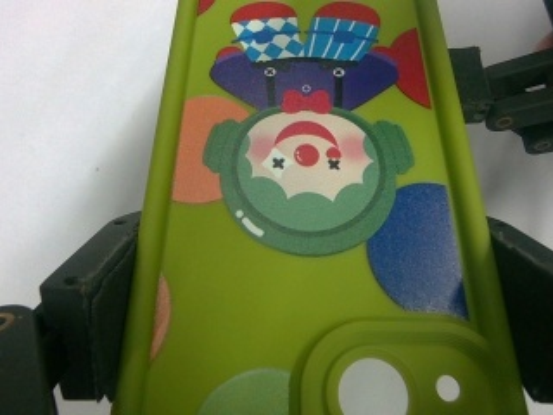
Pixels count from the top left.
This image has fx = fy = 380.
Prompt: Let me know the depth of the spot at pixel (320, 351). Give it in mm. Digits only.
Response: 64

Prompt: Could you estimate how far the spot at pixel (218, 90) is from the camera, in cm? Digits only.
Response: 8

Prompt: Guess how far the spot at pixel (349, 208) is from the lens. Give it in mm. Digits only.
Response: 73

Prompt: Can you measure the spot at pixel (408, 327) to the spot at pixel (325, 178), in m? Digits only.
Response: 0.03

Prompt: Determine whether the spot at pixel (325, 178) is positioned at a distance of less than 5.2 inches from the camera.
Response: yes

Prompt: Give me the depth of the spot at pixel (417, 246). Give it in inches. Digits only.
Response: 3

